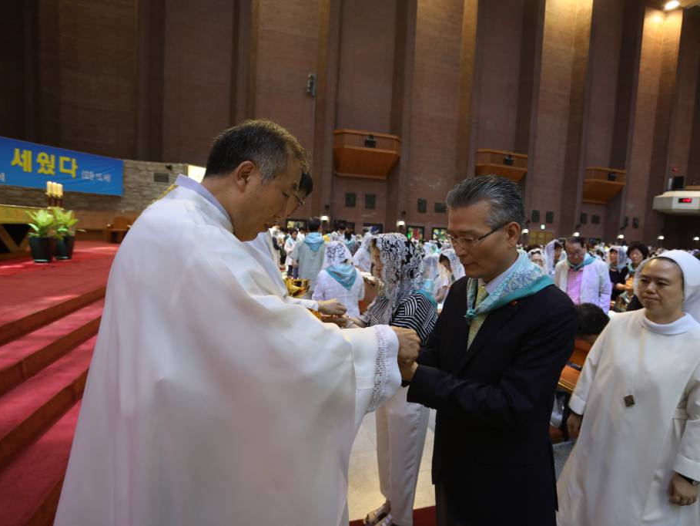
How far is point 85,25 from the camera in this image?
1557 centimetres

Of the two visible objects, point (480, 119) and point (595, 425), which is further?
point (480, 119)

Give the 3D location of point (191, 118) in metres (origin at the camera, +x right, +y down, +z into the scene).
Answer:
(-7.10, -6.50, 18.34)

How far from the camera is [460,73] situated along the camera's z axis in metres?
21.2

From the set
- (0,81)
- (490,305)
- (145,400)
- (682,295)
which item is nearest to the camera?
(145,400)

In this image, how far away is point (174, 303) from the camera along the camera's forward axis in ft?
3.65

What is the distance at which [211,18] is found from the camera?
1828cm

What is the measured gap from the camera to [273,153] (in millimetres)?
1412

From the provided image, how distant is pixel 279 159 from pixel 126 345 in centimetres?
75

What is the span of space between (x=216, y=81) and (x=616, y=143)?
915 inches

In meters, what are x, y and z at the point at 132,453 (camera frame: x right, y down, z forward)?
(-0.59, 0.52, 1.12)

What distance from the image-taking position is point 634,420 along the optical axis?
196 centimetres

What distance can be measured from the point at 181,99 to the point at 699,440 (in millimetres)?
20427

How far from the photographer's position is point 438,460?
5.67 ft

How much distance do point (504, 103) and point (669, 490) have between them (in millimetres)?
24183

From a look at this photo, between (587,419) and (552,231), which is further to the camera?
(552,231)

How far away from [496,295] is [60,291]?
173 inches

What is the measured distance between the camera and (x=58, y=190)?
6811 millimetres

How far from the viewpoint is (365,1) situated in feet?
65.4

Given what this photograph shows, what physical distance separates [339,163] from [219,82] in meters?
6.51

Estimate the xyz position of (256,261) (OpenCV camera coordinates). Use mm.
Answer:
(-281, -4, 1222)

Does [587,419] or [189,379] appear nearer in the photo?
[189,379]

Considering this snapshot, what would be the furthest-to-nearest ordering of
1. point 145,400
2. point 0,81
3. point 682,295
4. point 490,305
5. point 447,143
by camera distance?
point 447,143 → point 0,81 → point 682,295 → point 490,305 → point 145,400
